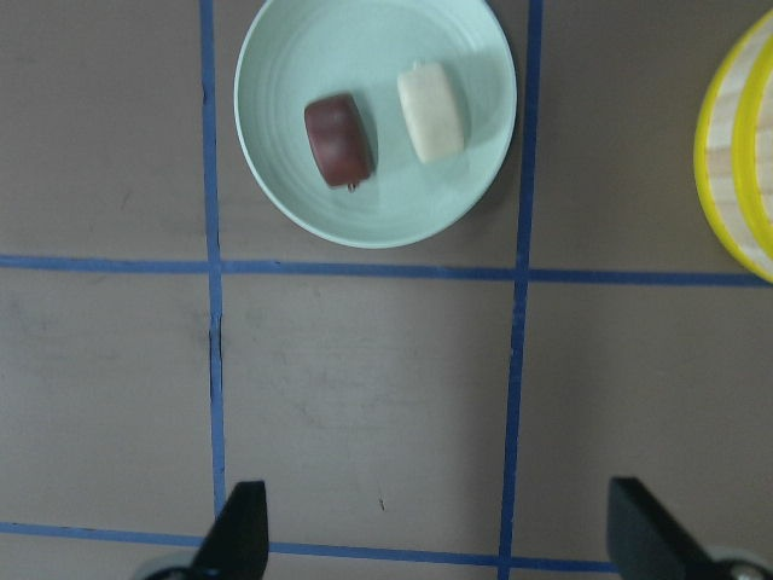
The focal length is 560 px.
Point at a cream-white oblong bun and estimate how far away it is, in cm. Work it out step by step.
Pixel: (428, 99)
Edges: (417, 64), (444, 157)
Apparent size = √((444 − 417)² + (157 − 64)²) = 97 px
Real size ≈ 6.7 cm
Distance = focal length × real size ÷ apparent size = 560 × 6.7 ÷ 97 = 38.7 cm
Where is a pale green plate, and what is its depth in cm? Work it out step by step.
Pixel: (307, 48)
Edges: (237, 123), (513, 123)
Apparent size = 513 − 237 = 276 px
Real size ≈ 19.5 cm
Distance = focal length × real size ÷ apparent size = 560 × 19.5 ÷ 276 = 39.6 cm
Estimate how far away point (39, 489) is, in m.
0.49
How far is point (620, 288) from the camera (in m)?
0.42
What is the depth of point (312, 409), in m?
0.46
